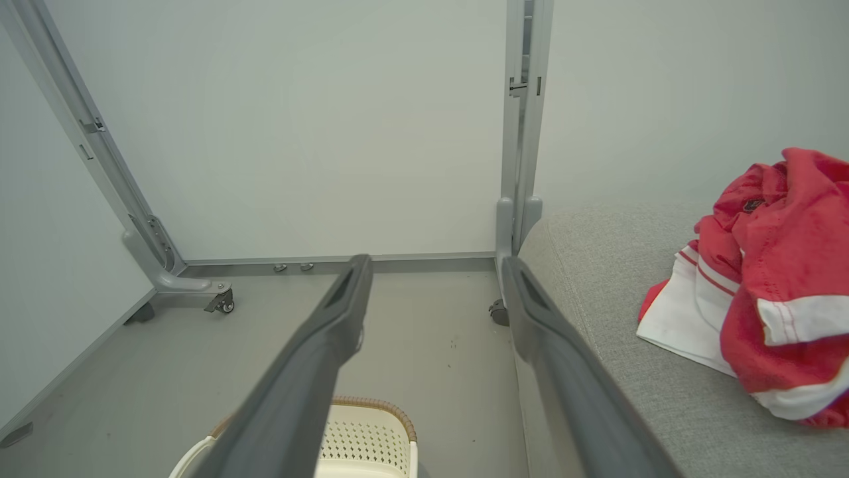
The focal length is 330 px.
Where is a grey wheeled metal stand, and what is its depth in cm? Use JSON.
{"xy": [169, 284], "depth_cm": 84.6}
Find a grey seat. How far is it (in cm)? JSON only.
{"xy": [597, 253], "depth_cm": 39.6}
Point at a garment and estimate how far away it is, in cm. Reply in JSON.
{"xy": [747, 313], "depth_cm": 21.3}
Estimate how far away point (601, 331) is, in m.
0.31
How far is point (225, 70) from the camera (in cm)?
68.3
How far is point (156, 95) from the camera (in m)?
0.72
